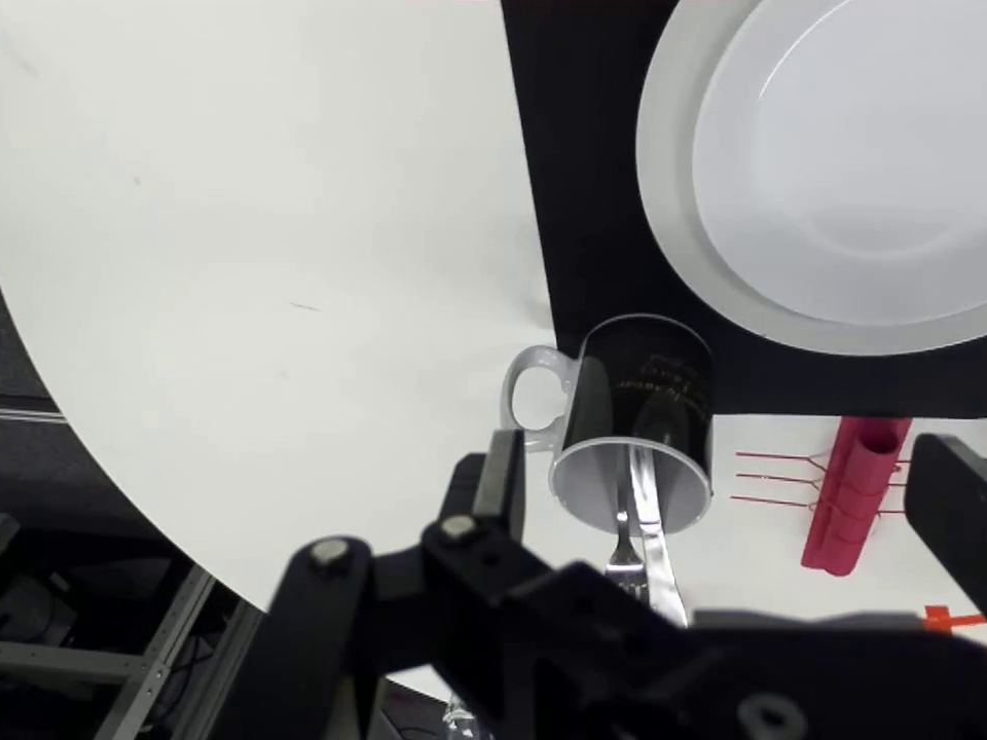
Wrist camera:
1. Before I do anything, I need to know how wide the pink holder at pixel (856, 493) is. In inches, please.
I'd estimate 1.7 in.
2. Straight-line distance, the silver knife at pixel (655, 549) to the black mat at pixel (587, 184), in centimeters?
Roughly 20.5 cm.
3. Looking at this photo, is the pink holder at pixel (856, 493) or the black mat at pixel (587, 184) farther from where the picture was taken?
The pink holder is farther.
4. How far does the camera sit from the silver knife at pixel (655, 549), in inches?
I'd estimate 15.7 in.
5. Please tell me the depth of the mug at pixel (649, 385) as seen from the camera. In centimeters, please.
37.6 cm or so.
